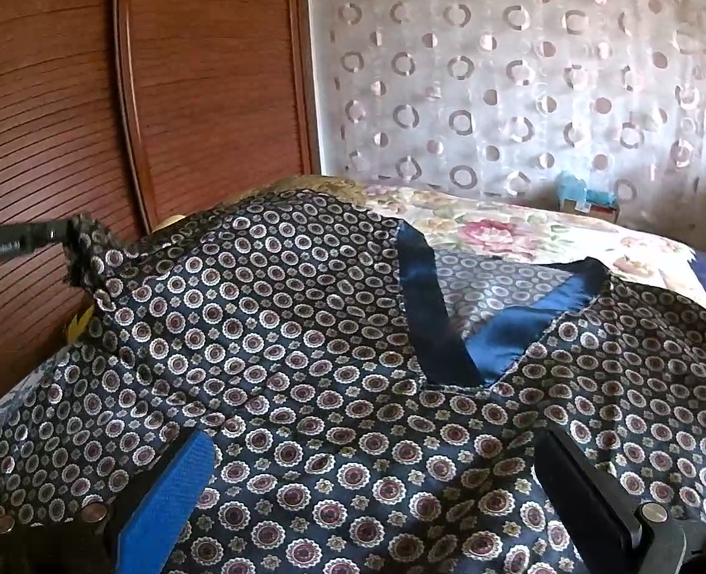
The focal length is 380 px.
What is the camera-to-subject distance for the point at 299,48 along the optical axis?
1.162m

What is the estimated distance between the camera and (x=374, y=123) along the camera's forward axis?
6.662 ft

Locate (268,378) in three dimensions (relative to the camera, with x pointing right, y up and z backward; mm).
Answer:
(-53, -56, -232)

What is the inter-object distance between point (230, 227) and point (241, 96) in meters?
0.872

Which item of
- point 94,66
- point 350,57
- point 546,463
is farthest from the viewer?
point 350,57

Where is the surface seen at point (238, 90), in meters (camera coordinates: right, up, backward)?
(-0.341, 0.583, -1.001)

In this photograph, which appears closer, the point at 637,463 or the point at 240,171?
the point at 637,463

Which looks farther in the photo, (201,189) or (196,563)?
(201,189)

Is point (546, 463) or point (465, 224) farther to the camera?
point (465, 224)

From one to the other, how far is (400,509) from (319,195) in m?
0.355

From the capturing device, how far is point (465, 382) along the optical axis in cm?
20.2

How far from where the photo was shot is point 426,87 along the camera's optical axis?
1809mm

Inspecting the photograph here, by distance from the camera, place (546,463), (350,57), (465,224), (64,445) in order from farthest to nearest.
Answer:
(350,57) → (465,224) → (64,445) → (546,463)

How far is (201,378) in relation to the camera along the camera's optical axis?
0.761 feet

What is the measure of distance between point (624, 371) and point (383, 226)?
0.835 ft

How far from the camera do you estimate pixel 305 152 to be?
133.5cm

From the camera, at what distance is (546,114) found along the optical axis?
62.63 inches

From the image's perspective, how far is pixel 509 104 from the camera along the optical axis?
65.12 inches

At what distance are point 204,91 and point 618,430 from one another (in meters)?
1.100

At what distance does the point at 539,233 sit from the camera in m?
1.087

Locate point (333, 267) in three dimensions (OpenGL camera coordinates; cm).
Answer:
(-1.7, 1.7, -33.8)

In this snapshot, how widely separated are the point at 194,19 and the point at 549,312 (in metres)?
1.071

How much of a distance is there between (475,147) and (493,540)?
2.000m
